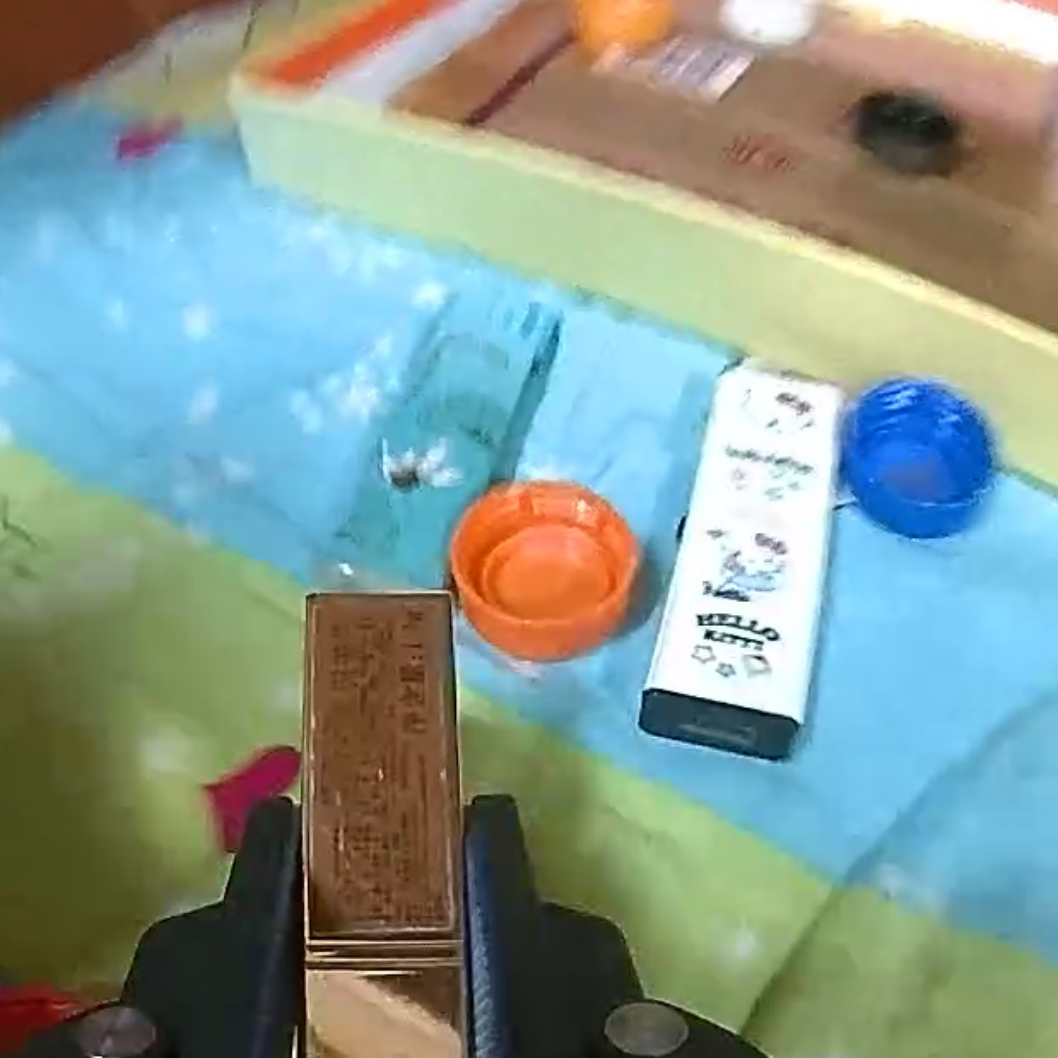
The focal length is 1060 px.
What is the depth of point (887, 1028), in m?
0.125
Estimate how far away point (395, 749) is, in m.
0.116
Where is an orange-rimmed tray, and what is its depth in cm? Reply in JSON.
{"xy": [752, 276], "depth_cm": 19.5}
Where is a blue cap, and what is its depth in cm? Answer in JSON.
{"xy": [918, 455], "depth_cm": 17.8}
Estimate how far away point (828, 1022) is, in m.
0.127
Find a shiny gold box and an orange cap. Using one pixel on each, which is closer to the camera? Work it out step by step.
Shiny gold box: pixel (380, 805), depth ≈ 11.3 cm
Orange cap: pixel (547, 570), depth ≈ 17.4 cm
Comparison: 11.3 < 17.4
Closer to the camera: shiny gold box
